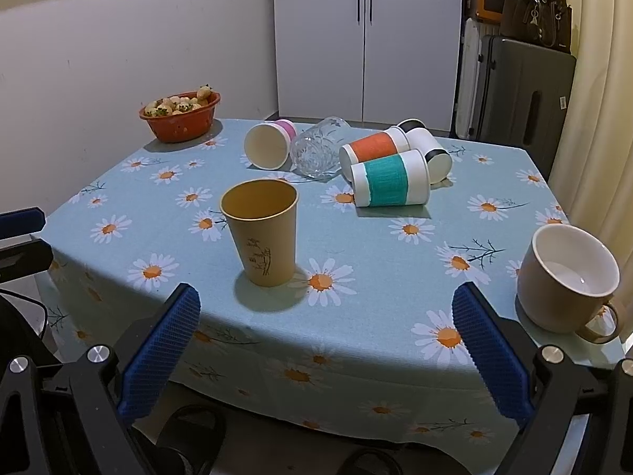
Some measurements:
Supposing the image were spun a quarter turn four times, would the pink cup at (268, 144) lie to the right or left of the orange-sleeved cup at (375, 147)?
left
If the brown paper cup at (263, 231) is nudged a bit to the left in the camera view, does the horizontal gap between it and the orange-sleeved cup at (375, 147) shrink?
no
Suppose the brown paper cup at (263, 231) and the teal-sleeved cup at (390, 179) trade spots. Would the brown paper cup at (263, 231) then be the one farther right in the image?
yes
